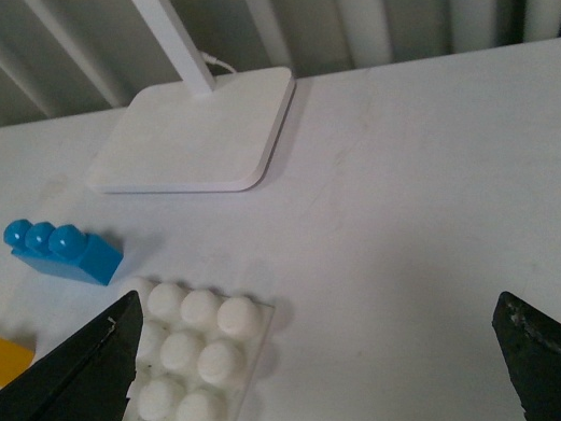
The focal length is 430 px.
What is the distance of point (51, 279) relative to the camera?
1.319ft

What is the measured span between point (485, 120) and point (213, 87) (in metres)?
0.271

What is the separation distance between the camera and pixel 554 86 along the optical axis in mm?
332

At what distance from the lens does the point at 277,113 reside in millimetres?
400

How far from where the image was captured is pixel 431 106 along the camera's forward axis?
0.366 meters

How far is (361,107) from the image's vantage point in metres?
0.397

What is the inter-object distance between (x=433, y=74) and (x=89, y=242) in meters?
0.334

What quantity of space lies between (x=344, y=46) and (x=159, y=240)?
28.9 centimetres

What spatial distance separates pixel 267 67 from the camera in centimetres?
51.1

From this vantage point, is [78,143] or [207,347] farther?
[78,143]

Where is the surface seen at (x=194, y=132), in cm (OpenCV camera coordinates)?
(-8.7, -7.8, 43.0)

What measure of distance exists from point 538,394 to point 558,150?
0.868ft

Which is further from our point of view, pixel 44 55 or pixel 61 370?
pixel 44 55

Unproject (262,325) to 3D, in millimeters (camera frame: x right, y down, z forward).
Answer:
(-12, 77, 286)

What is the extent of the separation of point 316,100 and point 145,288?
241 millimetres

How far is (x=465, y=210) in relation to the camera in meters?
0.293

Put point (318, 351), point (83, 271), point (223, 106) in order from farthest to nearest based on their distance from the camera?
point (223, 106), point (83, 271), point (318, 351)

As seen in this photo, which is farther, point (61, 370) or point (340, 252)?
point (340, 252)

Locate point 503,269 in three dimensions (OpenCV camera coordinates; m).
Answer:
(0.134, 0.036, 0.259)

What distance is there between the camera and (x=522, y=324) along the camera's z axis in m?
0.090

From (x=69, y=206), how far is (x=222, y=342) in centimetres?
29.2

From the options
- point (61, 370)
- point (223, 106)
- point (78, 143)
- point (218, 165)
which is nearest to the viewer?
point (61, 370)

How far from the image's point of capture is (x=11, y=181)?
555mm
